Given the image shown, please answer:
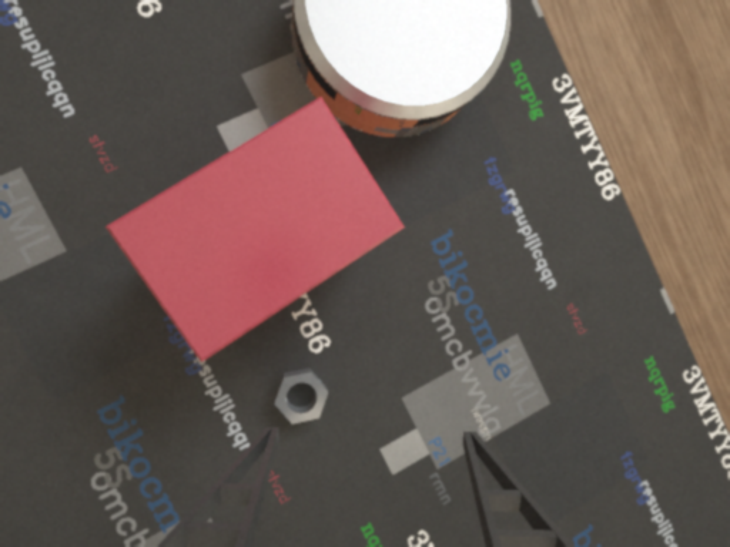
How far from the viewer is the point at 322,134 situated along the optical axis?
150 mm

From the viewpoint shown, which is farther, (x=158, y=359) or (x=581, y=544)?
(x=581, y=544)

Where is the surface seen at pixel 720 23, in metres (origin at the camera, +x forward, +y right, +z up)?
(1.338, 0.928, 0.653)

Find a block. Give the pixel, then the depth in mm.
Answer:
(257,228), 147 mm

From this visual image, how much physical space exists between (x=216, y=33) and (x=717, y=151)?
59.34 inches

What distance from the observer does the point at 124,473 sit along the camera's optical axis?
0.208 m

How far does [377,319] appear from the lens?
225mm

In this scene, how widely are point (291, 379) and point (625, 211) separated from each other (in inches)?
6.88

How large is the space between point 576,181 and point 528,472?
0.451 ft

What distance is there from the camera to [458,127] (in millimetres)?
231

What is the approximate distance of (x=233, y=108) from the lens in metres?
0.215

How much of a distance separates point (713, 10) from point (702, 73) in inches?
6.65

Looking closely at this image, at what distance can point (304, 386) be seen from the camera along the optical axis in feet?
0.721

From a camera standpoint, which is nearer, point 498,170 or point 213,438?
point 213,438

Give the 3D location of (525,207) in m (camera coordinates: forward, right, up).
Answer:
(0.237, 0.074, 0.031)

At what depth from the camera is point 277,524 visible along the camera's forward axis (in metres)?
0.218

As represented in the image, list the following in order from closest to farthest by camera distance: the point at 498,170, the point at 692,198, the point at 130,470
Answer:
the point at 130,470, the point at 498,170, the point at 692,198

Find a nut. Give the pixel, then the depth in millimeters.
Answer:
[307, 409], 214 millimeters

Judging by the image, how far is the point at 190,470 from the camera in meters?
0.212

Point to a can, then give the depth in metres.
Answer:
(398, 59), 0.191 metres
